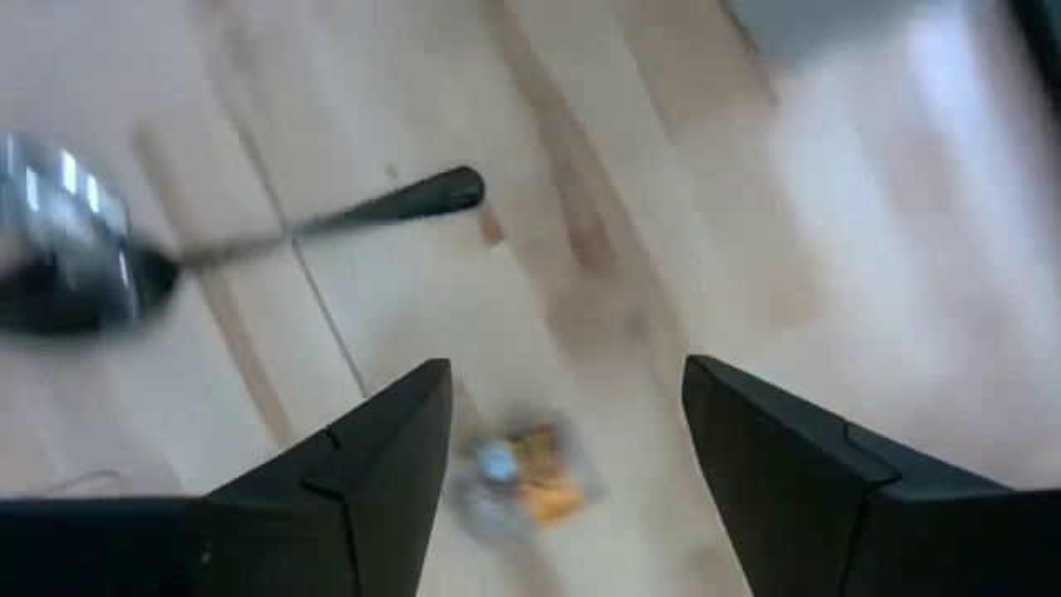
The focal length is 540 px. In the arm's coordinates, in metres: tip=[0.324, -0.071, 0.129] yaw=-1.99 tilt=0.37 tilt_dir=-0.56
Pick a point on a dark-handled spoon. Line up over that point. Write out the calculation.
Dark-handled spoon: at (251, 241)
Where the gripper would land: (534, 339)
Gap right in the picture ≈ -0.124 m
Gap up in the picture ≈ 0.043 m
Picture right, in the arm's axes = (cos(yaw), sin(yaw)) = (cos(-1.99), sin(-1.99)) = (-0.407, -0.913)
Picture up, in the arm's axes = (-sin(yaw), cos(yaw)) = (0.913, -0.407)
Move = gap right × picture right + gap up × picture up = -0.124 × (-0.407, -0.913) + 0.043 × (0.913, -0.407) = (0.090, 0.096) m
Target = tip + move = (0.324, -0.071) + (0.090, 0.096) = (0.414, 0.025) m
Distance to move = √(0.090² + 0.096²) = 0.132 m
Lined up before moving (within 0.02 m)? 0.132 ≥ 0.02, so no
